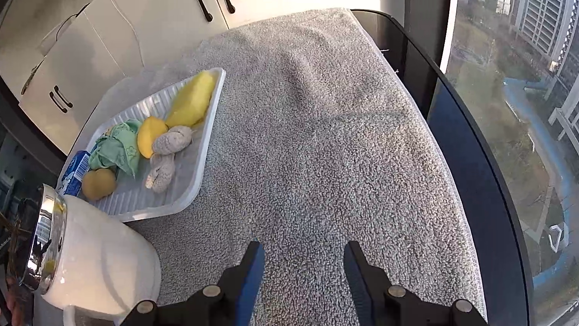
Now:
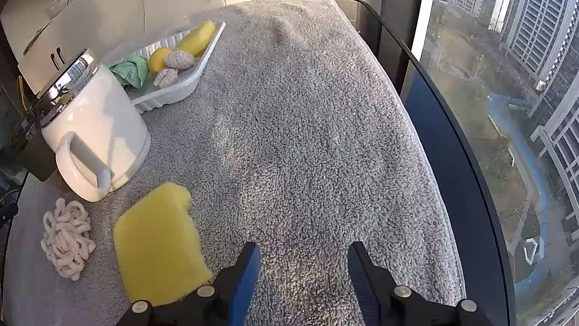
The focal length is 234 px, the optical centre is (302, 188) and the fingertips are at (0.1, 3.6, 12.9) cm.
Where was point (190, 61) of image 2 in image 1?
[187, 140]
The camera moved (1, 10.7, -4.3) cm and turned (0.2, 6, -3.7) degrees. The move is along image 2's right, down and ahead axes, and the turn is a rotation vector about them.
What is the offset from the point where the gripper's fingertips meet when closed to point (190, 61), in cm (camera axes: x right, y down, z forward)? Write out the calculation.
Same point in image 1: (187, 140)
Lens distortion: too large to triangulate
Depth ≈ 24.0 cm
Right of the camera ≈ -14.2 cm
Down from the camera ≈ -16.1 cm
From the fingertips = (right, down, depth) - fingertips = (-14.2, -16.1, 24.0) - (0.1, 3.6, 12.9) = (-14.3, -19.7, 11.1) cm
If I closed now, would that point be between the fingertips? no
